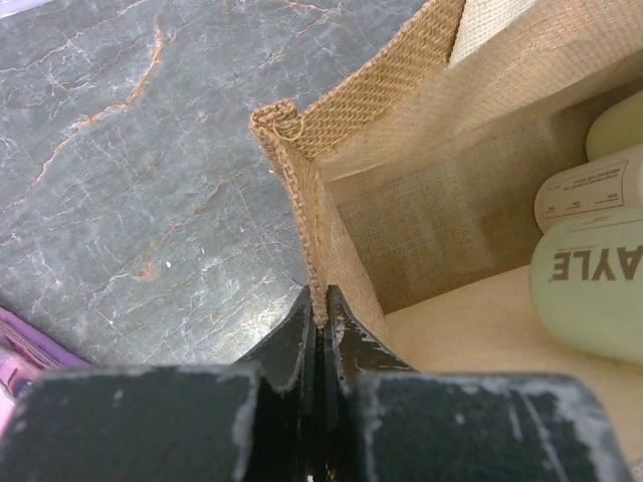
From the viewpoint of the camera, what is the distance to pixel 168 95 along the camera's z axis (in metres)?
0.35

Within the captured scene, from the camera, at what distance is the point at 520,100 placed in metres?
0.20

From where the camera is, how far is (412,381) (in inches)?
1.30

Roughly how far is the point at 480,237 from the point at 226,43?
287mm

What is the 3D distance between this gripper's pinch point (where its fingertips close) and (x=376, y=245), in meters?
0.20

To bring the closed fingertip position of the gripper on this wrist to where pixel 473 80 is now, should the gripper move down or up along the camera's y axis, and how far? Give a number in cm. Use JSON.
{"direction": "up", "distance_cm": 8.0}

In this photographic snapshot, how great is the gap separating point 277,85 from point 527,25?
25.2 cm

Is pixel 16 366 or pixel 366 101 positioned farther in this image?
pixel 16 366

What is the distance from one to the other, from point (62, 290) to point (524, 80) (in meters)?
0.39

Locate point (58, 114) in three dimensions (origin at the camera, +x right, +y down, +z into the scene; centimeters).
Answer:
(-24.4, -11.4, 35.1)

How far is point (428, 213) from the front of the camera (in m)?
0.35

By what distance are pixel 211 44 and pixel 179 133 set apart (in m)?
0.09

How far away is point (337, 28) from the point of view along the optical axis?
0.35 m

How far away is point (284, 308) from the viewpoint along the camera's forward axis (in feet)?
1.13

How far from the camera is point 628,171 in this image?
24.1 centimetres

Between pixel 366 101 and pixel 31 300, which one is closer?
pixel 366 101

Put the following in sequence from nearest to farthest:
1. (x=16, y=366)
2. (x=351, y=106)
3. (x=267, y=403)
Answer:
(x=267, y=403) → (x=351, y=106) → (x=16, y=366)

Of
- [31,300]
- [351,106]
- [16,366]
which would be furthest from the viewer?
[31,300]

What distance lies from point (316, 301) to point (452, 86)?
0.09 meters

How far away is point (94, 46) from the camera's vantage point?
1.158 feet

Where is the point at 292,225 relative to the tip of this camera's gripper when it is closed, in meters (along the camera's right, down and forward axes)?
(-0.028, -0.032, 0.199)

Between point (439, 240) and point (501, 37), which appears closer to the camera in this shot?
point (501, 37)

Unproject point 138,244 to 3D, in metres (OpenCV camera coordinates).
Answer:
(-0.169, 0.004, 0.348)

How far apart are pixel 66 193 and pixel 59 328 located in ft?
0.40

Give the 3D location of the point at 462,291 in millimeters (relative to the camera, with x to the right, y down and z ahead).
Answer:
(114, 43, 330)

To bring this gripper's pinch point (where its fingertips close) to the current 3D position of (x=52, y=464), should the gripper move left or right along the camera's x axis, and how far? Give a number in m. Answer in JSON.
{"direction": "left", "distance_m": 0.018}

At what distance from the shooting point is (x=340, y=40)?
1.159 feet
